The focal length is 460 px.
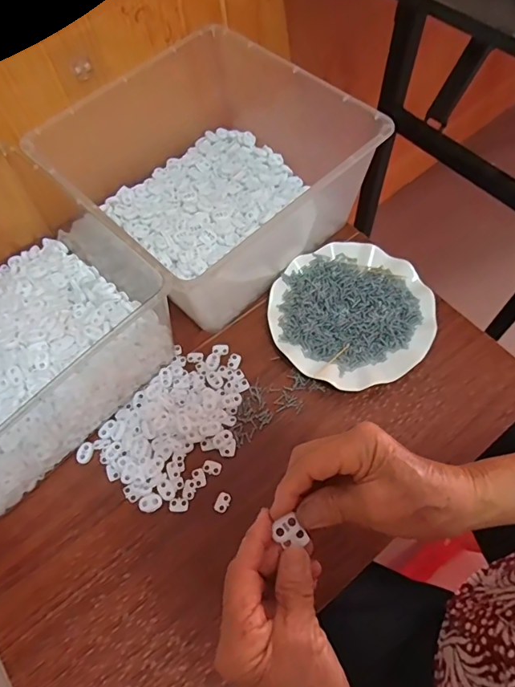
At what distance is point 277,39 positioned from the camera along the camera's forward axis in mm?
675

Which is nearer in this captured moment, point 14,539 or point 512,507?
point 512,507

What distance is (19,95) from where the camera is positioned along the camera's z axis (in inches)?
19.64

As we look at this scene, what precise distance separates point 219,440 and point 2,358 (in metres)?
0.250

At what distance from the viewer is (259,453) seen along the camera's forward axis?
18.60 inches

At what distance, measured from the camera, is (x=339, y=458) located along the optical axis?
28.1cm

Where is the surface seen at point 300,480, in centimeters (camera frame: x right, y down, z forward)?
(2.7, 8.7, 29.0)

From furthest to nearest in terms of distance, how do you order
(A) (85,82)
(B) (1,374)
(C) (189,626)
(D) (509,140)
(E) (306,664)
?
(D) (509,140), (A) (85,82), (B) (1,374), (C) (189,626), (E) (306,664)

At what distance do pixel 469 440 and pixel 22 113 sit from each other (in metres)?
0.609

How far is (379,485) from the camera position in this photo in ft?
0.897

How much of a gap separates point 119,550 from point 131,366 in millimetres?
185

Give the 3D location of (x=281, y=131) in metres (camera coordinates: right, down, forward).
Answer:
(0.032, -0.290, 0.623)

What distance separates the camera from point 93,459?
47.9cm

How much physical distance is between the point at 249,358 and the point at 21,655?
352 mm

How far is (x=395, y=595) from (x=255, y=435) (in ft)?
0.681

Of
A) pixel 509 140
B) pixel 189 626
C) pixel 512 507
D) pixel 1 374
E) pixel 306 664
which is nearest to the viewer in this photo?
pixel 306 664

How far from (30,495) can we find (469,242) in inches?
47.02

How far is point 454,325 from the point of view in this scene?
0.530 meters

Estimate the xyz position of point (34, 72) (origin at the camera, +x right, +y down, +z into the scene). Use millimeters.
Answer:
(-242, -293, 494)

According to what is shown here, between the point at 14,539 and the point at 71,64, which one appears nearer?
the point at 14,539

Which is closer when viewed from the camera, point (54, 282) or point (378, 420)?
point (378, 420)

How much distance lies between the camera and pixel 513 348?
2.278m

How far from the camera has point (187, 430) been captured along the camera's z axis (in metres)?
0.477
